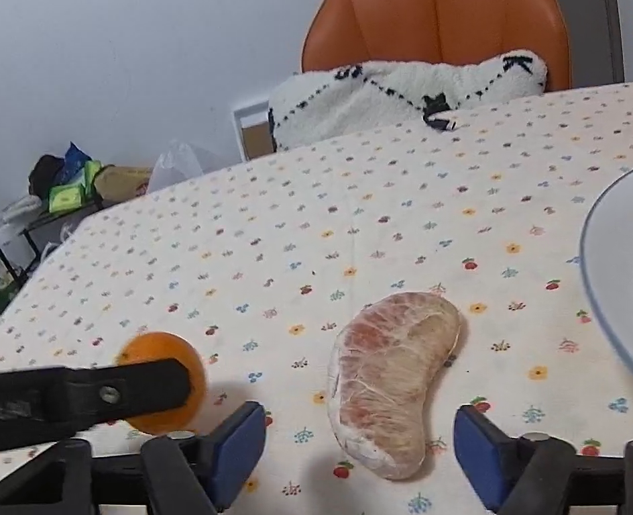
- Which is further off, the spot at pixel (x=436, y=485) or the spot at pixel (x=195, y=114)?
= spot at pixel (x=195, y=114)
- I want to know how far the spot at pixel (x=409, y=117) is from the camera. (Unit: centimeters)
= 76.6
- Less than 100 centimeters from the camera: is that where the spot at pixel (x=494, y=80) is? Reply YES or NO.
= YES.
- Give the depth of the spot at pixel (x=578, y=17) relative to the camera. (Unit: centimeters)
= 140.4
- camera to the spot at pixel (x=60, y=211) distance pls
(Unit: centimeters)
= 169.4
- Please tell me the depth of the spot at pixel (x=373, y=60) as seen from the camera. (Unit: centimeters)
= 87.2
